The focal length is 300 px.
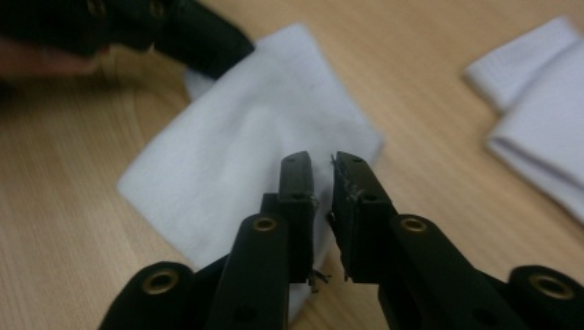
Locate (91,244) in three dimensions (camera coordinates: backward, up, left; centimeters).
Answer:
(-12.2, -3.3, 8.2)

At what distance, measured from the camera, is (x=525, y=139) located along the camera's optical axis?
0.13 m

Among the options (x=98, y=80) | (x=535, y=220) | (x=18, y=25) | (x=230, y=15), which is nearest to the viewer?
(x=18, y=25)

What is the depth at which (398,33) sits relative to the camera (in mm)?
176

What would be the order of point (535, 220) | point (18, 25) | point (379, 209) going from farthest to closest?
1. point (535, 220)
2. point (18, 25)
3. point (379, 209)

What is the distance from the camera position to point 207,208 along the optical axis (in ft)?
0.33

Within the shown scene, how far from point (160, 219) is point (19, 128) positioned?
0.10m

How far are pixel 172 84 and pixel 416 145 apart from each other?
0.13 m

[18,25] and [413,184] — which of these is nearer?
[18,25]

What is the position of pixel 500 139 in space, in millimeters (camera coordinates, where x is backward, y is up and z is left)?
(-134, 11, -94)

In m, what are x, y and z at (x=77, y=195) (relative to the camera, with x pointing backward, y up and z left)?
(-0.130, -0.014, 0.094)

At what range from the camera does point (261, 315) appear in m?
0.05

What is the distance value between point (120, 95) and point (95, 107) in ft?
0.04

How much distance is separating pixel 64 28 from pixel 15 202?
0.268ft

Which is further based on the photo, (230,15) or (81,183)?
(230,15)

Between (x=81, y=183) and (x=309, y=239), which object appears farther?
(x=81, y=183)

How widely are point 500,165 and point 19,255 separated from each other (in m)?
0.21

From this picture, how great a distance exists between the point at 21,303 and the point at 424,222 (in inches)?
5.69

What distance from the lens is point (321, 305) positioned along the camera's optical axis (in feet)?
0.37

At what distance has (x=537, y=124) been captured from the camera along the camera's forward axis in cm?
13.3

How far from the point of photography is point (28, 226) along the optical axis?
12.5cm

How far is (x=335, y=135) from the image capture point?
128 millimetres

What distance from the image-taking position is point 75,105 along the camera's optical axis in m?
0.15
